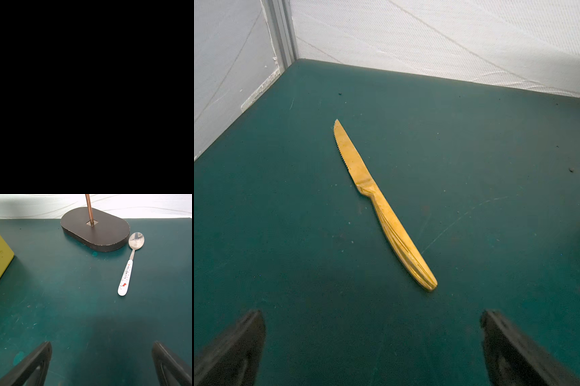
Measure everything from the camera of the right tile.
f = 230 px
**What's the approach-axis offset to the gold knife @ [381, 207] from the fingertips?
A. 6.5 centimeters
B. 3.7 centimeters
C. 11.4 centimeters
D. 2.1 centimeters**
C

